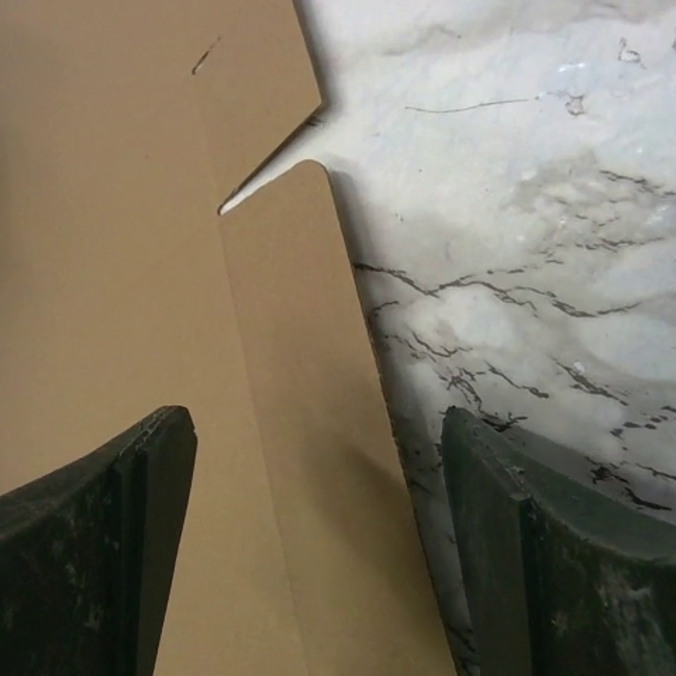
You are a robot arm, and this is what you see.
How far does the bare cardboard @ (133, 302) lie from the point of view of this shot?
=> 25.5 centimeters
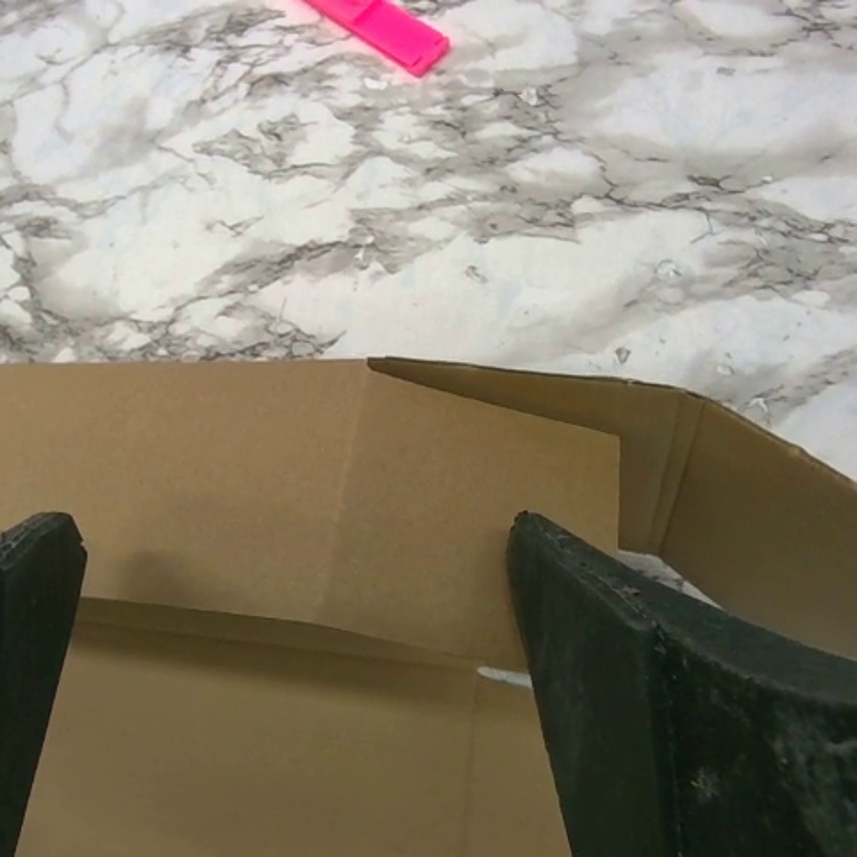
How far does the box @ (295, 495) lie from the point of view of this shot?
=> 16.0 centimeters
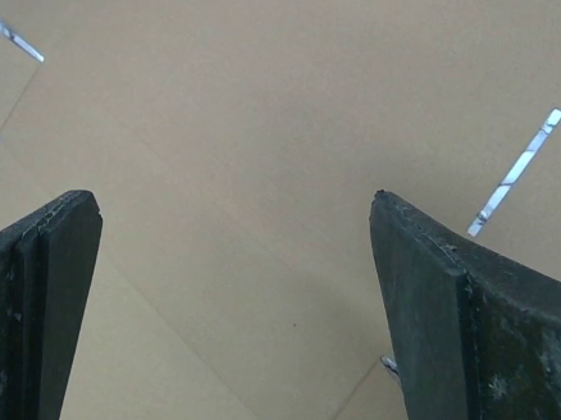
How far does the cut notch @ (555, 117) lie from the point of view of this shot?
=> 21.7 centimeters
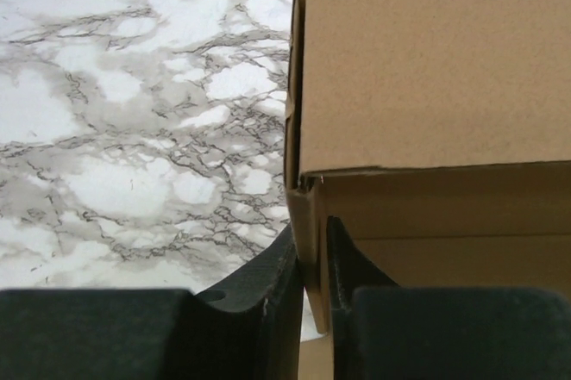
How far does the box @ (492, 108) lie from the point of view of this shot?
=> 8.0 centimeters
